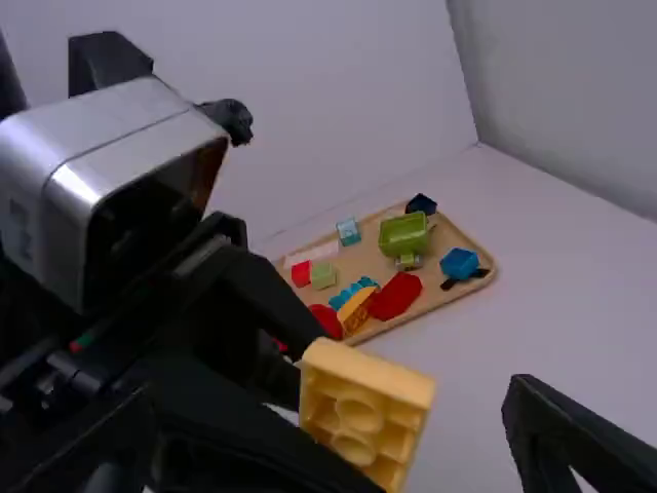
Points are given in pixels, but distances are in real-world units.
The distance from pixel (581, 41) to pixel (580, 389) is 39.0 cm.
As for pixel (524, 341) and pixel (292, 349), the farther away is pixel (524, 341).
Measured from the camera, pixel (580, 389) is 31.9 cm away.
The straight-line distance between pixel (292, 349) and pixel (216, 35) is 66.1 cm.
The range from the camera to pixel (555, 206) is 52.7 cm.
